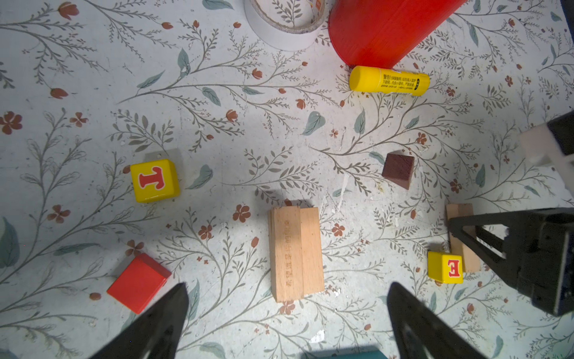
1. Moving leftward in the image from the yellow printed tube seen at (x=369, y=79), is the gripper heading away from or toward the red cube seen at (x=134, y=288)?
toward
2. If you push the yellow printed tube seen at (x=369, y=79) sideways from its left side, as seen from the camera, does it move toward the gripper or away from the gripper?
away from the gripper
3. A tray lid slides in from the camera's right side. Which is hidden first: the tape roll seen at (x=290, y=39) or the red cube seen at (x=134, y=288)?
the tape roll
